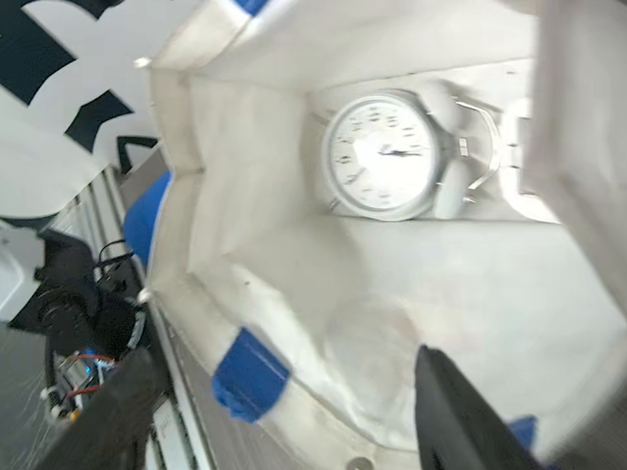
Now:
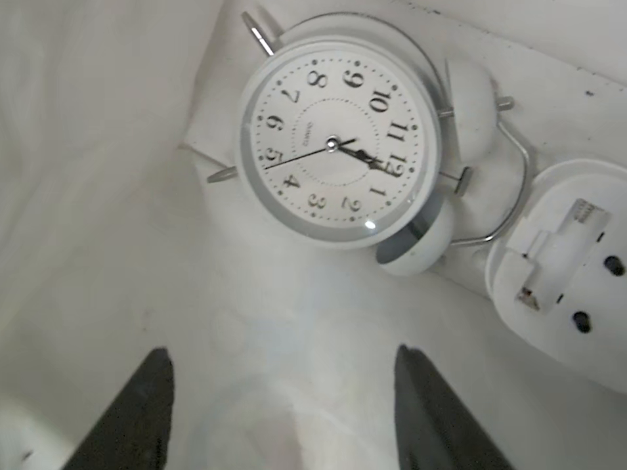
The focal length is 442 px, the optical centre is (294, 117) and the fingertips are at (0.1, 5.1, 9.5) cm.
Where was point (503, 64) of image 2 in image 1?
[461, 75]
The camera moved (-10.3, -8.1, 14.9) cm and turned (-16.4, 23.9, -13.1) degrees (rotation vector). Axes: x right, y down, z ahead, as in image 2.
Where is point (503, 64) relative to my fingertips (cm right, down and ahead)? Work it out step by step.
In image 1: (461, 75)
Lens distortion: small
Corrected for the turn = (461, 75) rotated by (16.4, -23.9, 13.1) degrees = (293, -34)
Shift in x = 293 - 503 = -210 px
Pixels from centre = 293 - 294 = -1 px
Depth = (focal length · move right - pixels from centre · move ahead) / shift = (442 · (-10.3) - (-1) · 14.9) / (-210) = (-4552.6 - (-14.9)) / (-210) = -4537.7 / (-210) = 21.6 cm
Right of the camera ≈ 10.3 cm
Down from the camera ≈ -2.4 cm
Offset = (right, down, depth) - fingertips = (10.3, -2.4, 21.6) - (0.1, 5.1, 9.5) = (10.2, -7.5, 12.1) cm
Would closing now pinch that exact spot? no
